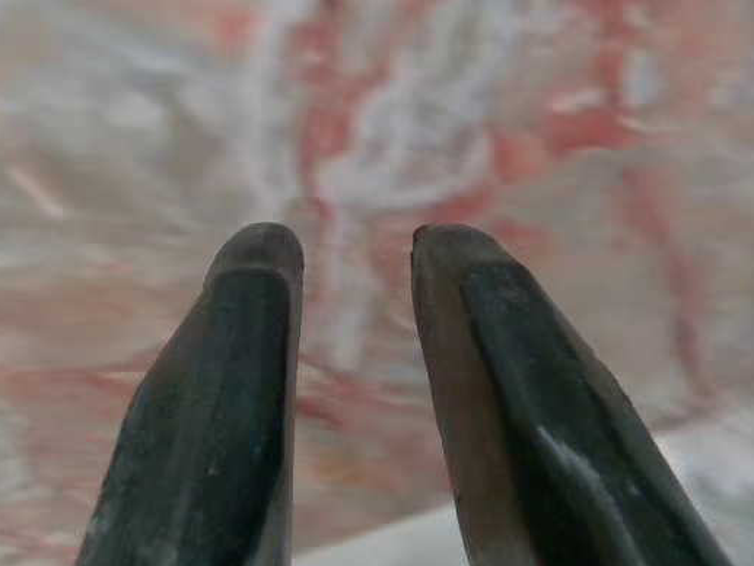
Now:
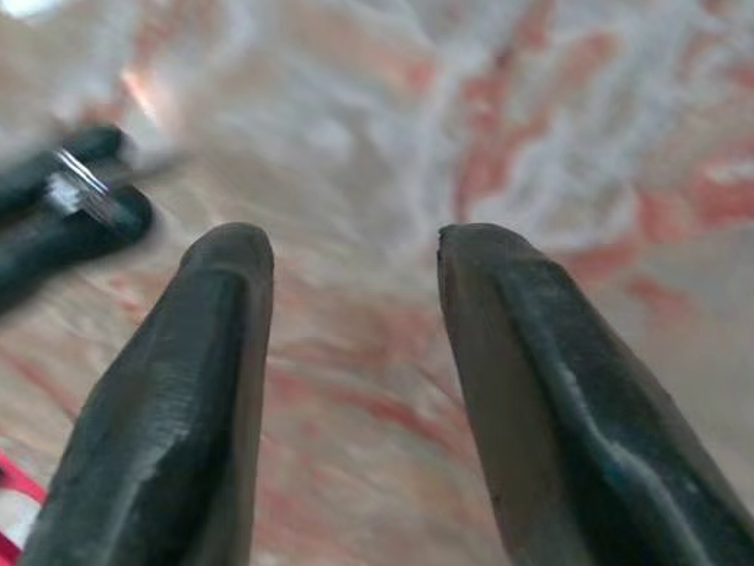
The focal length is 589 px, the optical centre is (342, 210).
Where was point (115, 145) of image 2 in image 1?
moved
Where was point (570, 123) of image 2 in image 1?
[413, 66]
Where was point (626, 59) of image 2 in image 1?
out of view
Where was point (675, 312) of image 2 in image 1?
[535, 248]
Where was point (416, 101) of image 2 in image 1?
[236, 58]
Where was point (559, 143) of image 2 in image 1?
[404, 90]
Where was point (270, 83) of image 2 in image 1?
[45, 54]
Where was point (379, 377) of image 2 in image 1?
hidden
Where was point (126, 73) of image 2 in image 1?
out of view
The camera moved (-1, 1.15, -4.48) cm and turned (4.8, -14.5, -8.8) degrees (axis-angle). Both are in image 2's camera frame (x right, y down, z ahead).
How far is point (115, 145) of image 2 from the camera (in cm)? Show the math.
Match in image 1: it moved, so can't triangulate
Depth ≈ 14.6 cm
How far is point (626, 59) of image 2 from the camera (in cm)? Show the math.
Match in image 1: out of view, so can't triangulate
Depth ≈ 27.0 cm
